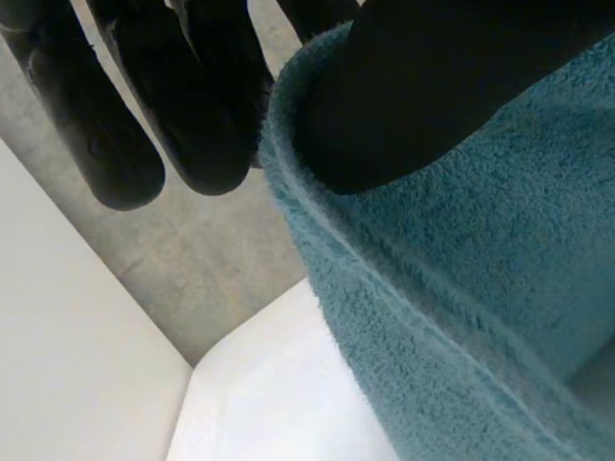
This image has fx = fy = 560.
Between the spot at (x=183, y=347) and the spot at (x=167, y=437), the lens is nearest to the spot at (x=167, y=437).
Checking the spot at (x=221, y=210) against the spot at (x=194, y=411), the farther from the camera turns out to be the spot at (x=221, y=210).
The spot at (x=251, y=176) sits 26 inches from the camera.
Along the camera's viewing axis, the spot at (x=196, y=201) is 26 inches out.
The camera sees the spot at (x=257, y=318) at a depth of 26 inches.
